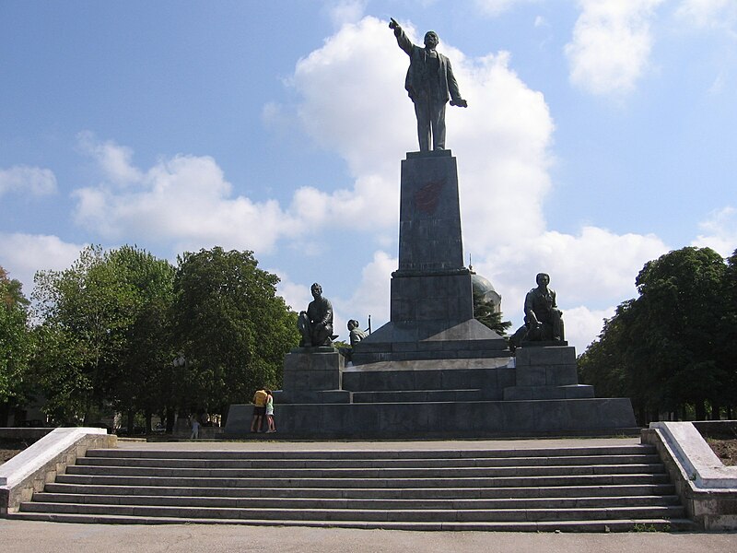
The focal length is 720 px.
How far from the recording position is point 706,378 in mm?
34719

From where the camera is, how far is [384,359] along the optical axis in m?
19.9

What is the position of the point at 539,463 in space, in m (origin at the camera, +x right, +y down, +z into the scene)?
(2.62, 2.86, 11.09)

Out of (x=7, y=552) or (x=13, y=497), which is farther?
(x=13, y=497)

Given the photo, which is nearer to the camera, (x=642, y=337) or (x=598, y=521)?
(x=598, y=521)

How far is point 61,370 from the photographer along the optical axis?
3619cm

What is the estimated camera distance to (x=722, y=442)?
39.8 ft

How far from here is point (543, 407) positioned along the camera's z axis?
16656 mm

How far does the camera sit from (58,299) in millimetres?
38438

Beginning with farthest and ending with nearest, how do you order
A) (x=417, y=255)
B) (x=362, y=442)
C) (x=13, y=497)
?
(x=417, y=255), (x=362, y=442), (x=13, y=497)

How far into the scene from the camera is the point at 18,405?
45.5 m

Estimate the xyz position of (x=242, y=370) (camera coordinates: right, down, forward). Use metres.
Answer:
(-6.76, 5.03, 38.88)

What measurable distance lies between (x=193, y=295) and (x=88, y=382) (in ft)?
23.2

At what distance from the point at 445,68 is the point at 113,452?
635 inches

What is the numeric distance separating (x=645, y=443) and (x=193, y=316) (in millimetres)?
30828

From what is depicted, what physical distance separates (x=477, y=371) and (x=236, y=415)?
6.18 meters

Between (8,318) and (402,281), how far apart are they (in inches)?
782

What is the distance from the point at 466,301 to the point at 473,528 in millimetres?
12181

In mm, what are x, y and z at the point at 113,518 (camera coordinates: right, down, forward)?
(-3692, 3505, 10484)

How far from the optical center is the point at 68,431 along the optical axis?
13.3m

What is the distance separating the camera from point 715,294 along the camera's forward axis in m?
36.2

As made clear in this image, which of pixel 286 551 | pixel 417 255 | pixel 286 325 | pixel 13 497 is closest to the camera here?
pixel 286 551

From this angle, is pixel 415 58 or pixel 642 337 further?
pixel 642 337
